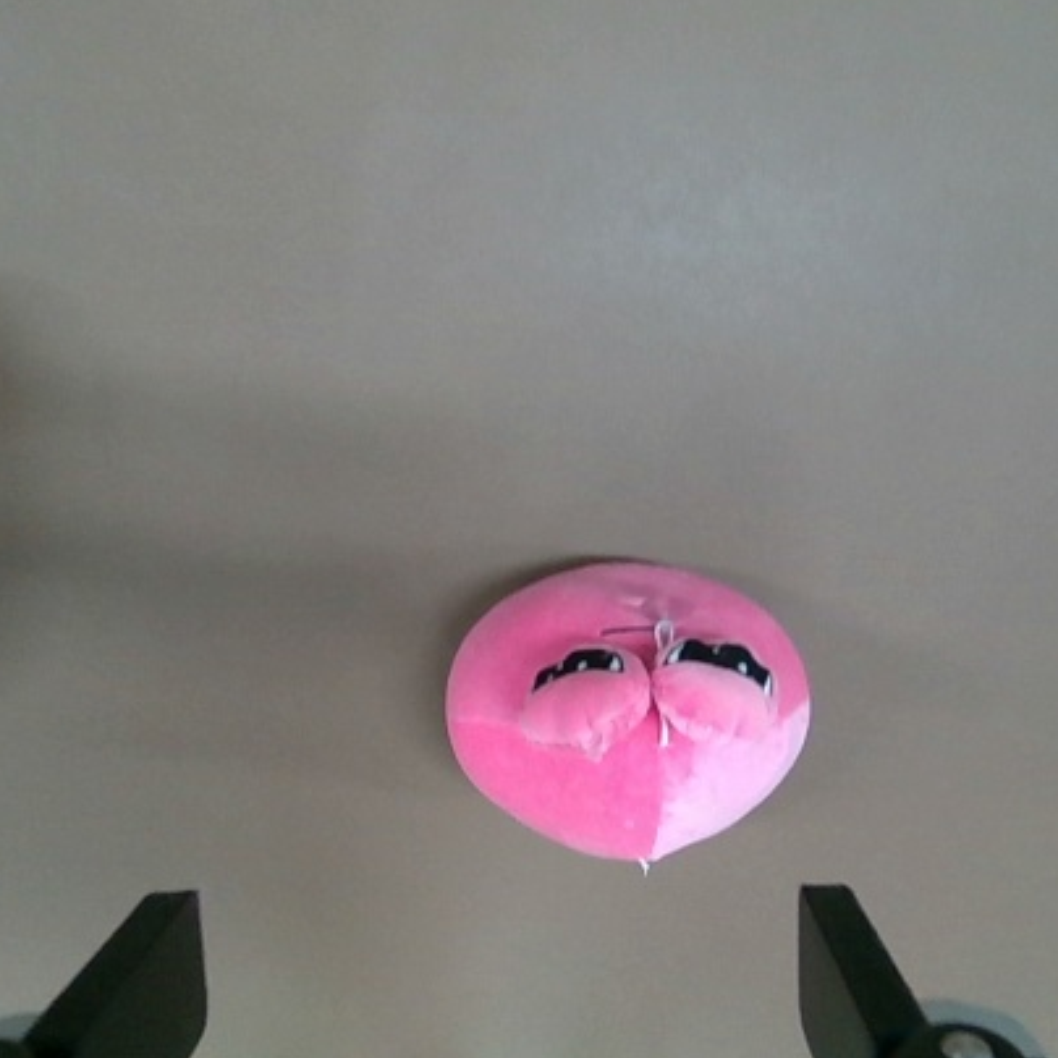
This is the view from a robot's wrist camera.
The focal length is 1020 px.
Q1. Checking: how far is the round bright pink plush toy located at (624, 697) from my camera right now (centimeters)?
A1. About 41.8 cm.

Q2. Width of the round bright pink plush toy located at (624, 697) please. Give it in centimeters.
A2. About 17.1 cm.

